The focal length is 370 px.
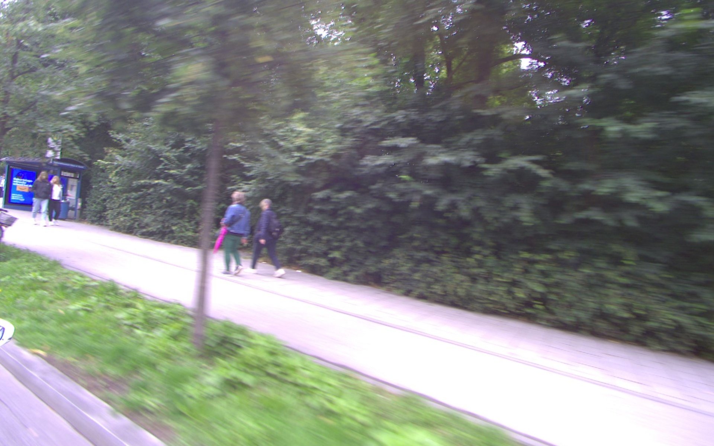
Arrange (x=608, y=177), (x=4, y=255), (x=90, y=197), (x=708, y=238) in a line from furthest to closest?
1. (x=90, y=197)
2. (x=4, y=255)
3. (x=608, y=177)
4. (x=708, y=238)

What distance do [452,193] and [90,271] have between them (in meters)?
6.44

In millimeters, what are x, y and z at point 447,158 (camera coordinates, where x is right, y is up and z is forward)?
(1429, 1165, 5936)

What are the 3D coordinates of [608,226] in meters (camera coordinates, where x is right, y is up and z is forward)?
(3.90, 0.09, 5.74)

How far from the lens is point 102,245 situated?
9.36m

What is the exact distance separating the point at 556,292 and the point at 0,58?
34.1 feet

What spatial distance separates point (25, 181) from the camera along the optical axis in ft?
61.9

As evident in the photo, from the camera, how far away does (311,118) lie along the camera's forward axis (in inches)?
135

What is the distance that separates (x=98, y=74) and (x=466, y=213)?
17.3 feet

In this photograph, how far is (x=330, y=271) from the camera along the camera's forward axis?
28.7 ft

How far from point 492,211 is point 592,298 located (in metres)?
2.05

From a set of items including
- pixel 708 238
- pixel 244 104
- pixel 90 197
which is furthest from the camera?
pixel 90 197

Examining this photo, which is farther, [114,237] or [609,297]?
[114,237]

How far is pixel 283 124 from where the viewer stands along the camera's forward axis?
4.04m

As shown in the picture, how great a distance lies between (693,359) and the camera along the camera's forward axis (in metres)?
5.28

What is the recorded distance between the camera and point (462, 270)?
7.11 metres

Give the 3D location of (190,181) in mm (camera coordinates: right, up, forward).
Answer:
(-5605, 1650, 12225)

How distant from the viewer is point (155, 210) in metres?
12.9

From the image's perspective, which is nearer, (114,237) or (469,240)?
(469,240)

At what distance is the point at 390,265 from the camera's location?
8.12 m

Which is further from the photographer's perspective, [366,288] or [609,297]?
[366,288]

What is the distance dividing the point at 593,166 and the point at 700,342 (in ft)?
9.86

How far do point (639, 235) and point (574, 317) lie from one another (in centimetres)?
177
